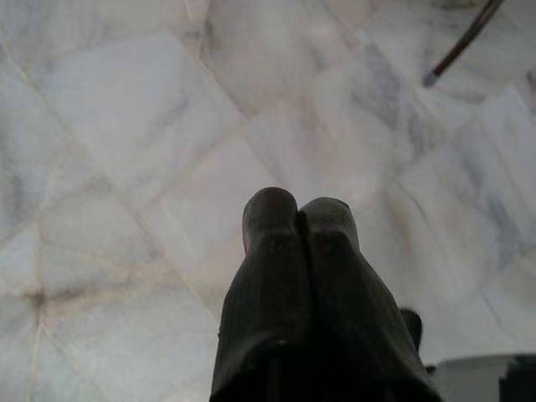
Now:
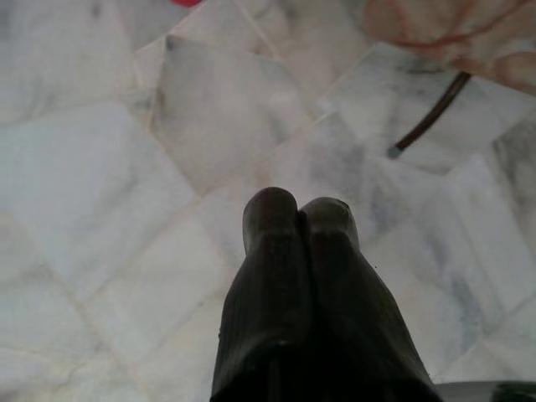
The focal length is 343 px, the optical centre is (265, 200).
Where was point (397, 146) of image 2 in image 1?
[431, 73]
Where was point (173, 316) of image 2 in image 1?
[223, 227]
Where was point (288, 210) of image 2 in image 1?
on the gripper
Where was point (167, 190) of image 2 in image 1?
[216, 112]
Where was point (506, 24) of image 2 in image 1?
out of view
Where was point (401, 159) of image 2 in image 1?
[436, 88]
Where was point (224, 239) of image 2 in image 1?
[270, 157]
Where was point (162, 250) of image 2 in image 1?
[212, 167]
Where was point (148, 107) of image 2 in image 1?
[197, 37]
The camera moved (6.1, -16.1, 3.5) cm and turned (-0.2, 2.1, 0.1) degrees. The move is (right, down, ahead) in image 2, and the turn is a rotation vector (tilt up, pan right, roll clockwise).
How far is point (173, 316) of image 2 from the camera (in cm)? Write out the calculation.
Same point in image 1: (223, 227)
Lens distortion: small
Without the rotation = (223, 227) rotated by (0.2, -2.1, -0.1) degrees = (210, 226)
Disparity in y = 226 - 316 = -90 px
Pixels from centre = 226 - 200 = 26 px
Depth = (focal length * move down - pixels from centre * move ahead) / disparity = (343 * (-16.1) - 26 * 3.5) / (-90) = (-5522.3 - 91) / (-90) = -5613.3 / (-90) = 62.4 cm
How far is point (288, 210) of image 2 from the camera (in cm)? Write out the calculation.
Same point in image 1: it moves with the camera, so can't triangulate
Depth ~ 8.8 cm
